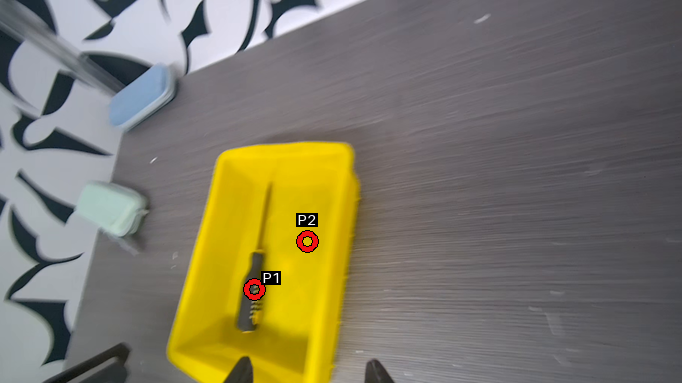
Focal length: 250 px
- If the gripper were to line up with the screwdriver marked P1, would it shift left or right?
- left
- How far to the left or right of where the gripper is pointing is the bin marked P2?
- 0.5 centimeters to the left
